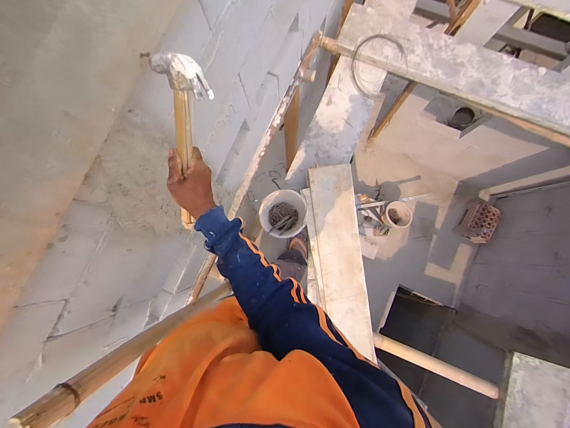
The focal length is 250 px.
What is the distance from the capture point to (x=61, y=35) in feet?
0.970

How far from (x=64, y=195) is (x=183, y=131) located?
201mm

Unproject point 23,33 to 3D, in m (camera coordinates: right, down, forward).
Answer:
(-0.272, -0.187, 0.262)

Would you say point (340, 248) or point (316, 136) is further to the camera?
point (316, 136)

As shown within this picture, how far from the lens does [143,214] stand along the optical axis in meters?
0.613

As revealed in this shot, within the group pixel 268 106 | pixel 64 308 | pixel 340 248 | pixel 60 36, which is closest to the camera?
pixel 60 36

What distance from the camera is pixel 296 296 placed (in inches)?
18.03

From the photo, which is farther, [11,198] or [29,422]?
[29,422]

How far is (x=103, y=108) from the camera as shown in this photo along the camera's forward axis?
38.4cm

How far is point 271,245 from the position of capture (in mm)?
1517

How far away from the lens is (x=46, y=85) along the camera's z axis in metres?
0.301

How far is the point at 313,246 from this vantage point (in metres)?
1.369

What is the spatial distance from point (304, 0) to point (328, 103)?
584mm

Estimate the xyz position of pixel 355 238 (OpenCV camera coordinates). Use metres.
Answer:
(0.386, 0.136, 1.391)

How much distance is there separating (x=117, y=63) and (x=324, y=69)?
8.255 ft

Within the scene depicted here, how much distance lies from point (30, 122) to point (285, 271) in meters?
0.775

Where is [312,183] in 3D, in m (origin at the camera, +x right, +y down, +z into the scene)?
(0.149, -0.166, 1.359)

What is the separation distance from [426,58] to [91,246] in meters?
1.912

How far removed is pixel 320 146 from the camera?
5.195 feet

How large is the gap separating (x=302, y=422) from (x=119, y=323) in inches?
29.51

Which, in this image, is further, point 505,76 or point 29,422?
point 505,76

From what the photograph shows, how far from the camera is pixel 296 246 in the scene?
4.709ft

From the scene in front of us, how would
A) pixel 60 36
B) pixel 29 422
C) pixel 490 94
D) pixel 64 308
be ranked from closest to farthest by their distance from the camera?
pixel 60 36, pixel 29 422, pixel 64 308, pixel 490 94
